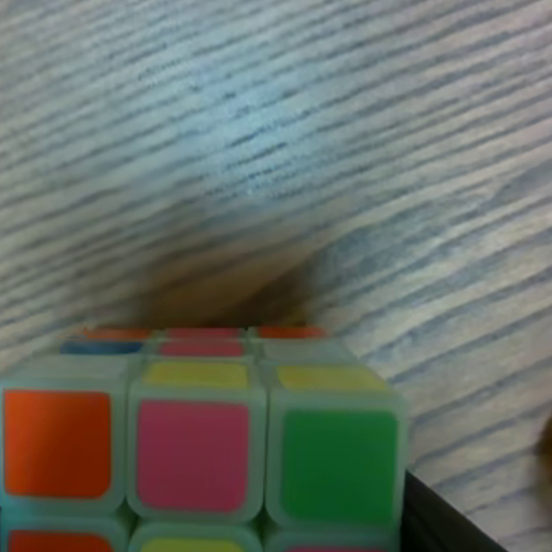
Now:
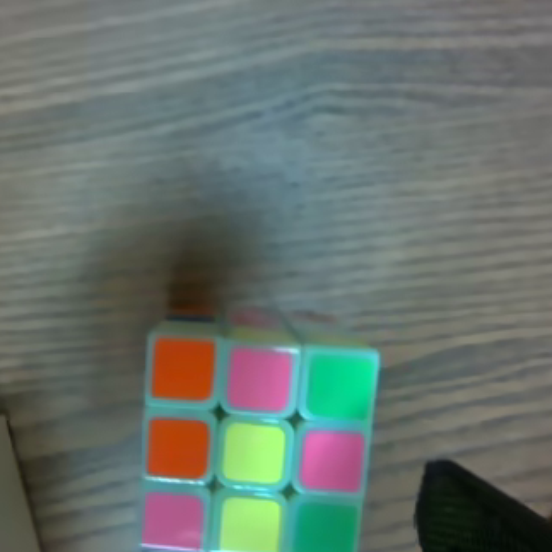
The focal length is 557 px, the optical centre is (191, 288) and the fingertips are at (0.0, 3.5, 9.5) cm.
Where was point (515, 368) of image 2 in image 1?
[432, 245]
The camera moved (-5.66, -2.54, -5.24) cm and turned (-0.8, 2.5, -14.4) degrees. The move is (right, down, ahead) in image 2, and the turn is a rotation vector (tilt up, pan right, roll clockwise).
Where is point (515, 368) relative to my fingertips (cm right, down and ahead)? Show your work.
Same point in image 1: (432, 245)
Lens distortion: small
With the camera's turn undone = (432, 245) rotated by (0.8, -2.5, 14.4) degrees = (408, 295)
Disparity in x = 408 - 515 = -107 px
Pixels from centre = 408 - 191 = 217 px
Depth = (focal length · move right - pixels from centre · move ahead) / disparity = (557 · (-5.66) - 217 · (-5.24)) / (-107) = (-3152.62 - (-1137.08)) / (-107) = -2015.54 / (-107) = 18.8 cm
Right of the camera = (x - centre x) · depth / focal length = (515 - 191) · 18.8 / 557 = 10.9 cm
Down from the camera = (y - centre y) · depth / focal length = (368 - 288) · 18.8 / 557 = 2.7 cm
Offset = (right, down, depth) - fingertips = (10.9, 2.7, 18.8) - (0.0, 3.5, 9.5) = (10.9, -0.8, 9.3) cm
Would closing now pinch that exact spot? no
